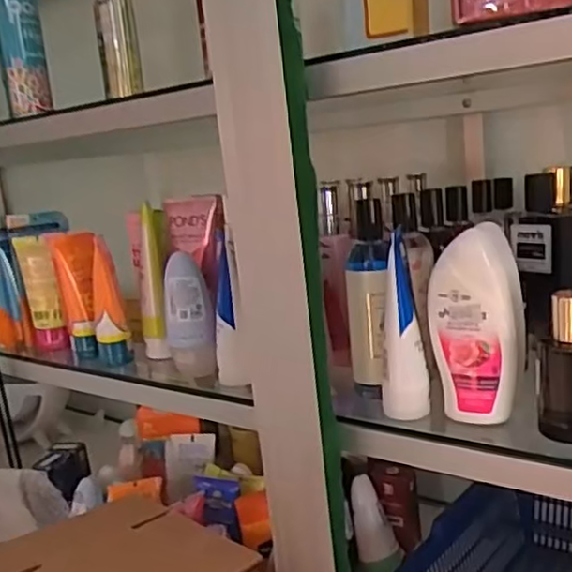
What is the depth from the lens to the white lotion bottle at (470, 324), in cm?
45.4
